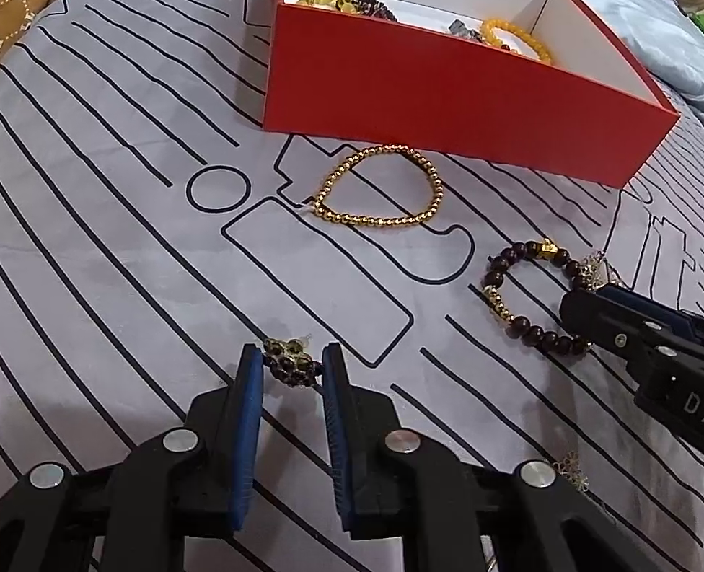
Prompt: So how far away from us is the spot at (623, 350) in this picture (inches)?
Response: It's 5.4 in away.

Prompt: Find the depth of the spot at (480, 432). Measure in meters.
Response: It's about 0.153 m away.

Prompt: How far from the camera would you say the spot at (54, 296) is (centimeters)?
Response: The spot at (54, 296) sits about 13.0 cm away.

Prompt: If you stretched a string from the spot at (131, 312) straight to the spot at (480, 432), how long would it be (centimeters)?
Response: Looks like 13.1 cm.

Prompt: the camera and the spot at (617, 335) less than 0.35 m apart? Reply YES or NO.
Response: YES

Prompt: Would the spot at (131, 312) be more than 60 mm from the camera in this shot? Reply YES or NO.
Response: YES

